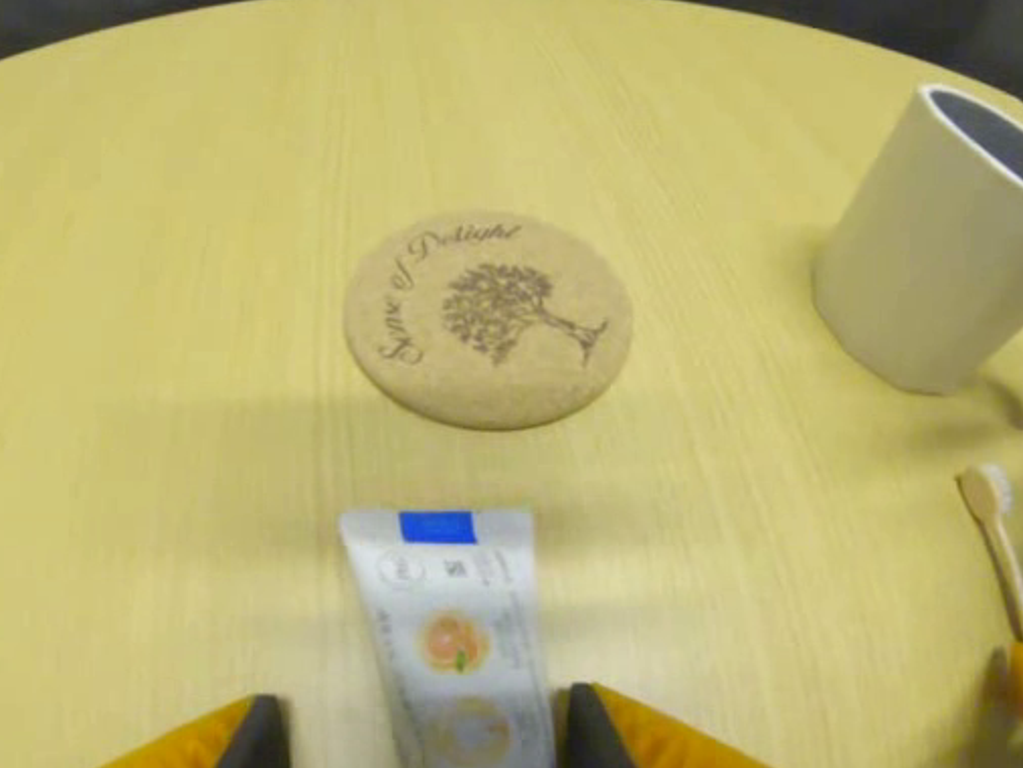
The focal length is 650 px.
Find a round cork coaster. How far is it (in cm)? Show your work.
Position in the image: (482, 298)
Opposite edges: (344, 307), (632, 333)
Size in pixels = sqrt((632 - 344)^2 + (333 - 307)^2) = 289 px
Real size: about 10.0 cm
Distance = focal length * real size / size in pixels = 650 * 10.0 / 289 = 22.5 cm
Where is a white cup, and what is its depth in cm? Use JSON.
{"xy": [914, 283], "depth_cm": 16.5}
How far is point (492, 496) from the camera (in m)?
0.184
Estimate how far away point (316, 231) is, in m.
0.242
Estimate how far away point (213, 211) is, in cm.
25.1
